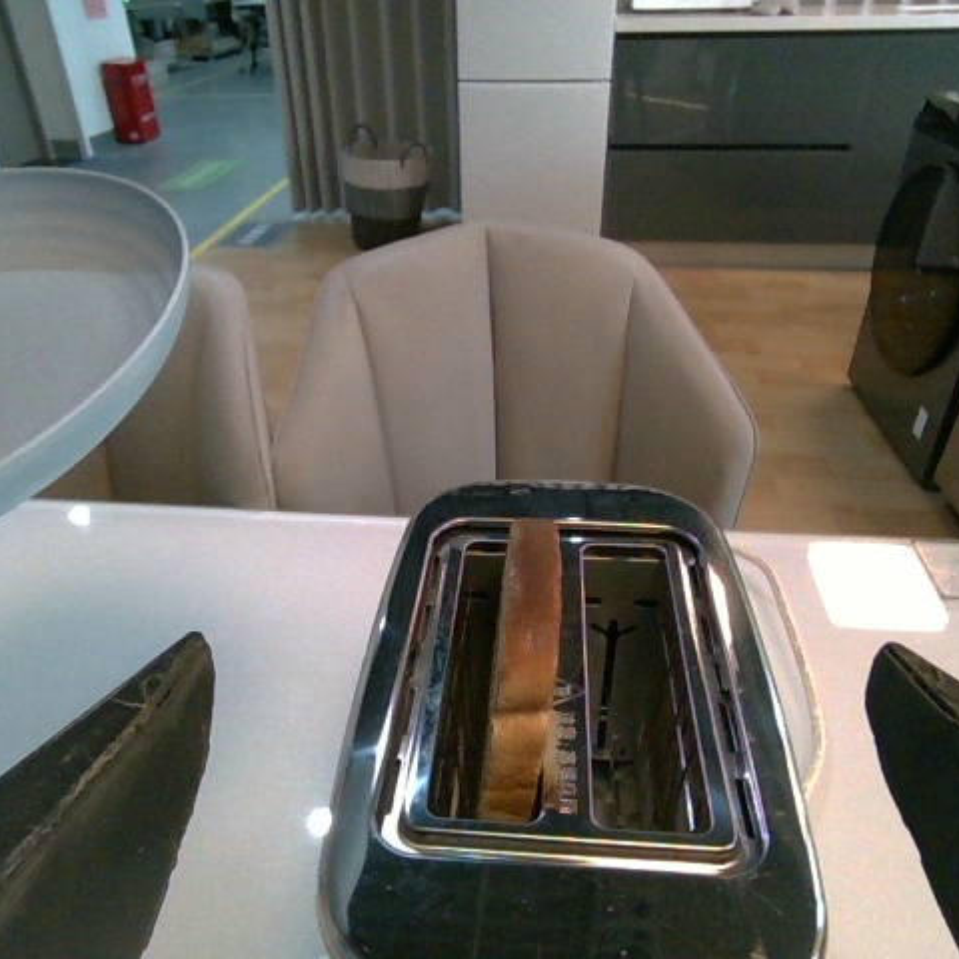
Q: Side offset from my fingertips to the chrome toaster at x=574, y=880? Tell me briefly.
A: Roughly 2.1 cm right for the chrome toaster.
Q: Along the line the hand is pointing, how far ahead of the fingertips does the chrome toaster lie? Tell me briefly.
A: Around 6.5 cm to go.
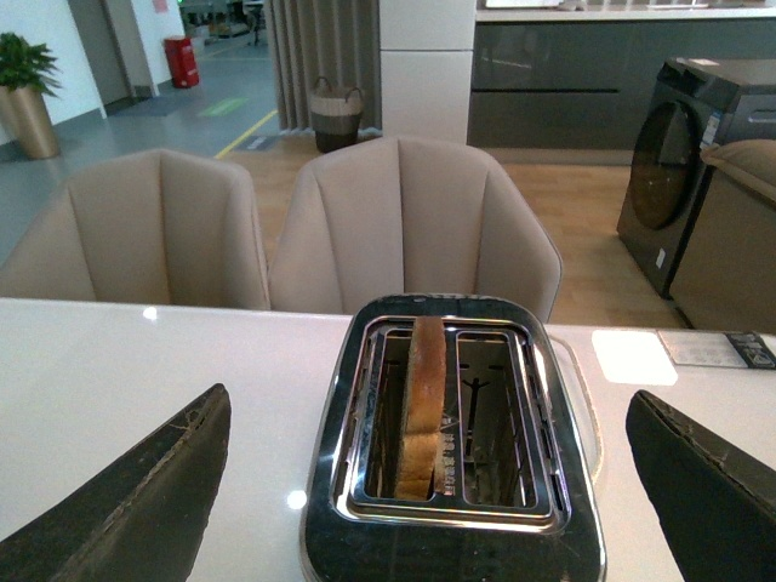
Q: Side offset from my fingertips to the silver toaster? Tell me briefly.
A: Roughly 2.9 cm right for the silver toaster.
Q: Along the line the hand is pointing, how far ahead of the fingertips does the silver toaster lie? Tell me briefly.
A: Around 12.6 cm to go.
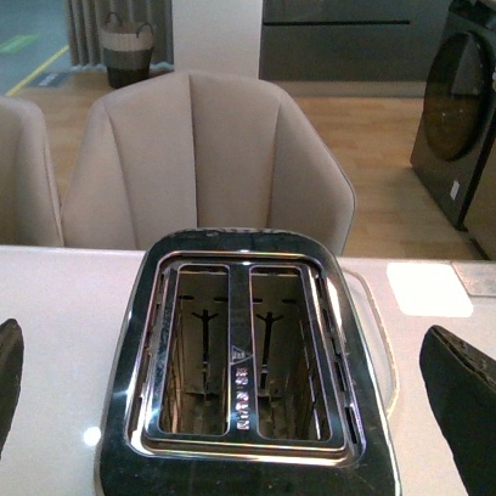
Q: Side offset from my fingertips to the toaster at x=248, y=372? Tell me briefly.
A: Roughly 3.1 cm right for the toaster at x=248, y=372.
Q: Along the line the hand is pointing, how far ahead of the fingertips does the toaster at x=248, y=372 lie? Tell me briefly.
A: Around 12.6 cm to go.
